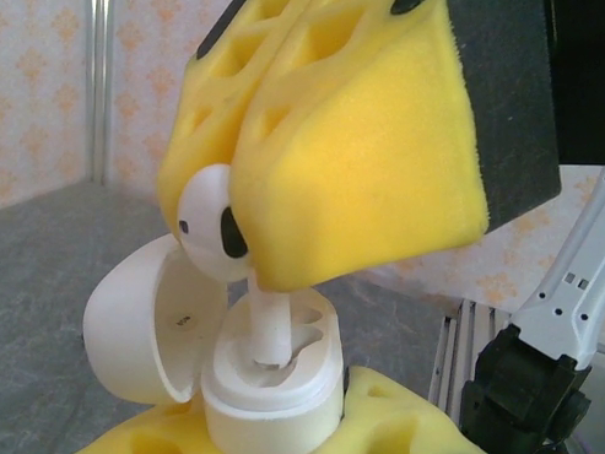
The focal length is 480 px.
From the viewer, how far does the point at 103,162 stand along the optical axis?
3.083ft

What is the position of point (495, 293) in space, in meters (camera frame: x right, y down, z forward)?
(0.300, 0.105, 0.777)

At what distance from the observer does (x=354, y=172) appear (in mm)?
58

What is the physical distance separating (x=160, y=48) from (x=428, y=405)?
0.870 meters

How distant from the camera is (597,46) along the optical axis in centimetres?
9.7

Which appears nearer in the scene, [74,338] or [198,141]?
[198,141]

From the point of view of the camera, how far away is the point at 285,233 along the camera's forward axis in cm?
5.7

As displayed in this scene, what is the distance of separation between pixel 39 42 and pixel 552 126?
0.860 metres

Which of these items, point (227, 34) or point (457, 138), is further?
point (227, 34)

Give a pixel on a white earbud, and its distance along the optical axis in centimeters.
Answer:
[205, 220], 6.1 centimeters

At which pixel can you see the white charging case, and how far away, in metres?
(273, 404), 0.062 metres

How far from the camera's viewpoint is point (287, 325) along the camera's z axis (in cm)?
6.8

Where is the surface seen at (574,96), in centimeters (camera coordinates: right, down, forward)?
(5.6, -2.7, 10.3)

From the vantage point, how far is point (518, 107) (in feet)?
0.242

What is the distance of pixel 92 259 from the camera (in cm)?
67.7

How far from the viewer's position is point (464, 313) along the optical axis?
750mm

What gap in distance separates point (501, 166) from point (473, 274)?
750 mm

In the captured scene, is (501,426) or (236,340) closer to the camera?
(236,340)

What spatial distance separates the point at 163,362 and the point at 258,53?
50 mm
